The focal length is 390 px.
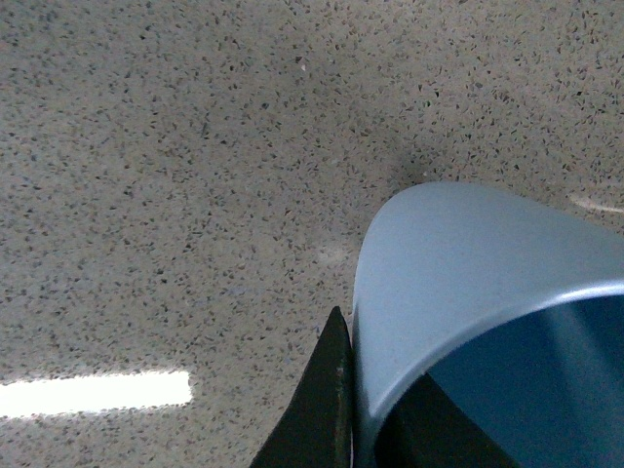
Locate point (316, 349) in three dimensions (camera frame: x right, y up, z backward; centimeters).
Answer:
(0.1, -2.3, -8.0)

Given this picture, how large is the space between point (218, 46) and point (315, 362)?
0.465ft

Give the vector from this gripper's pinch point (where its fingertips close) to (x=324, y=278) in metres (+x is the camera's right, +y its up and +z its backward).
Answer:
(-0.003, 0.004, -0.077)

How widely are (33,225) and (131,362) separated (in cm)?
7.5

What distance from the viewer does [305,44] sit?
16.4 centimetres

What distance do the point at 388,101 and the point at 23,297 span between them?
184 mm

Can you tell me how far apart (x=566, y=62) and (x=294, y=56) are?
0.406 feet

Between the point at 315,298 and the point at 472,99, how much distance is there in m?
0.114

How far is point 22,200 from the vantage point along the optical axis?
0.549 feet

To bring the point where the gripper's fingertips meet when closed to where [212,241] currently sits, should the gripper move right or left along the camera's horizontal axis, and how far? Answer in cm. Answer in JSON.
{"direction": "left", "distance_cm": 5.3}

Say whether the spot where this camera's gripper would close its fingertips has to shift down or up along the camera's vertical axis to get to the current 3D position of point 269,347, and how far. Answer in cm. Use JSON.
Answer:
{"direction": "down", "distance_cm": 2.9}

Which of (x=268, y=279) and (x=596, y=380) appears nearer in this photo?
(x=596, y=380)

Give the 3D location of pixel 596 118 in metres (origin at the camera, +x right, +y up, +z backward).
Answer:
(0.133, 0.057, -0.180)

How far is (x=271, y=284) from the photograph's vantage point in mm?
178

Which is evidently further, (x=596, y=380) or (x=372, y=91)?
(x=372, y=91)

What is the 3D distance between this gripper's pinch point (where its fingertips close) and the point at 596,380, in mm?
75

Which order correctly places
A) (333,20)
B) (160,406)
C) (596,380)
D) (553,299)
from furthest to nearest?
(160,406) > (333,20) > (596,380) > (553,299)

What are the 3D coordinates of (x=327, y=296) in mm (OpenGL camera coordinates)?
(7, -26, -180)

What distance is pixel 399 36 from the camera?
166 millimetres

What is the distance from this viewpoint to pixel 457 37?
6.62 inches

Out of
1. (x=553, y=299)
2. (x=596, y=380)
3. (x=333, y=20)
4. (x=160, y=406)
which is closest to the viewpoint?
(x=553, y=299)

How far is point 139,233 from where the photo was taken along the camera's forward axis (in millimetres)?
172

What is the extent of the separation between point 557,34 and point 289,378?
20.0cm

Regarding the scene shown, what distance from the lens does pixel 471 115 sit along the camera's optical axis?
6.87 inches

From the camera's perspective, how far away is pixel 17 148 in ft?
0.540

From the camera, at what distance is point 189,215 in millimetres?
172
